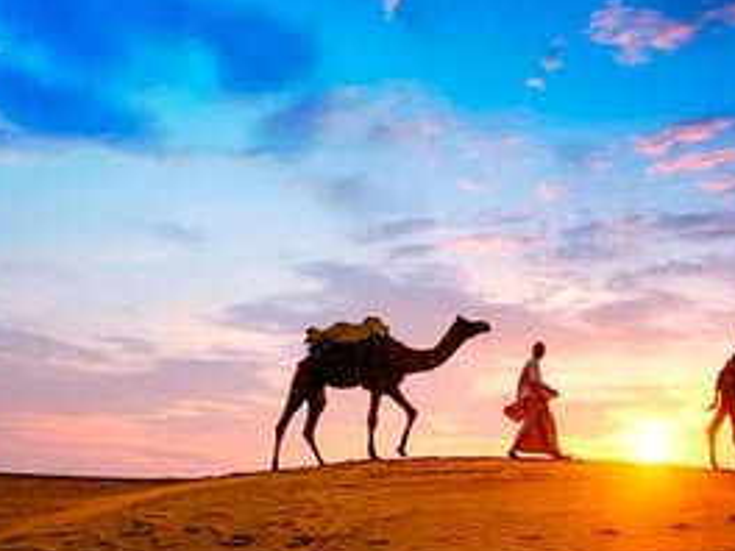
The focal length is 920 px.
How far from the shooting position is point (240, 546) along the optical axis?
28.9 ft

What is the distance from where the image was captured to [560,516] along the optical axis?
8251mm

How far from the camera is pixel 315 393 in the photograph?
55.7ft

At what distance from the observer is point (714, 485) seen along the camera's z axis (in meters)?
10.3

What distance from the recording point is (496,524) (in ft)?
26.8
